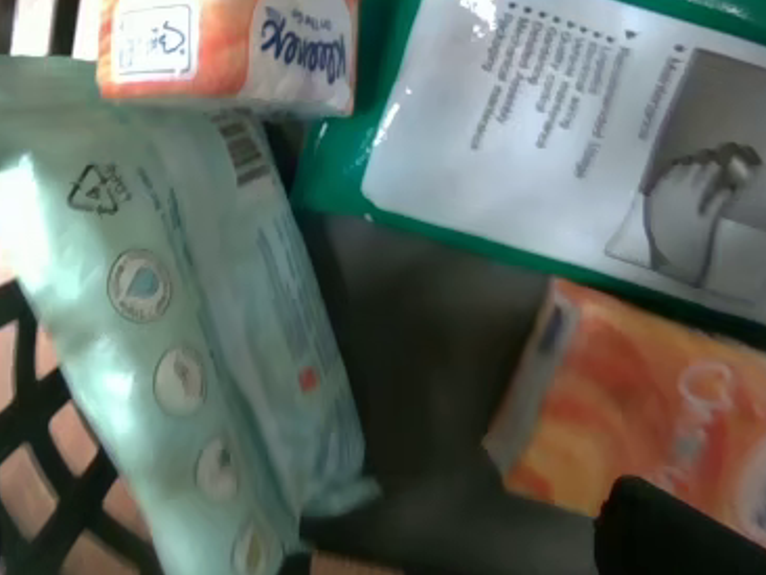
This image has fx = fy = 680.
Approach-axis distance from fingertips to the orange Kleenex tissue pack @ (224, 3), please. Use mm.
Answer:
51
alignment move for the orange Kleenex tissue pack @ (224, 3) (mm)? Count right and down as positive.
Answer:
(-10, -63)
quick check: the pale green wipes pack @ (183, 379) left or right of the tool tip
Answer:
left
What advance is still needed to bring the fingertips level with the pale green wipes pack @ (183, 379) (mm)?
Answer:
34
